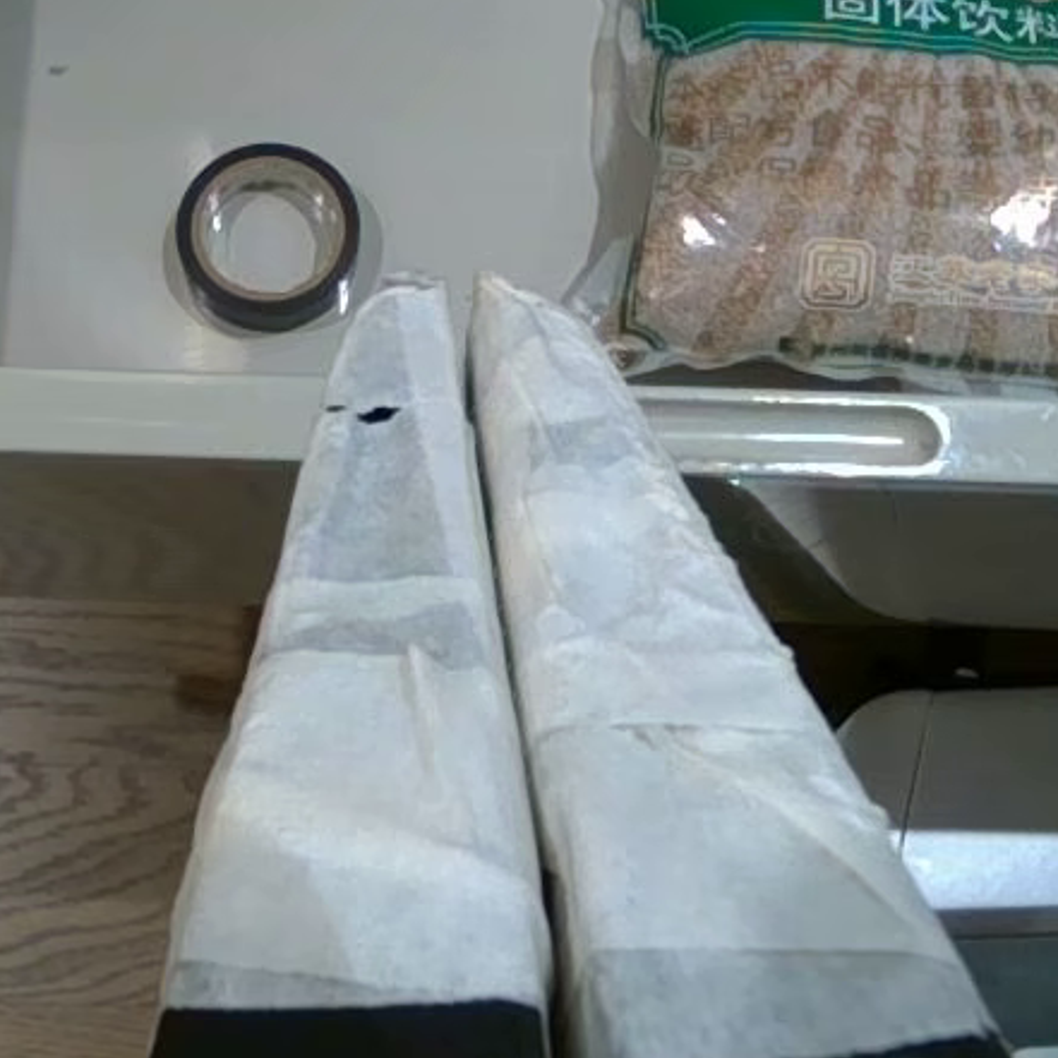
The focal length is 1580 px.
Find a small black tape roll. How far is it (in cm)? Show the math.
Location: (272, 166)
Endpoints: (266, 145), (266, 332)
Apparent size = 332 − 145 = 187 px
Physical size ≈ 6.7 cm
Depth = focal length × physical size / apparent size = 1580 × 6.7 / 187 = 56.6 cm
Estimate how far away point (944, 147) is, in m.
0.492
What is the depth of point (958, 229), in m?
0.481
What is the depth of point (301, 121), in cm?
57.1
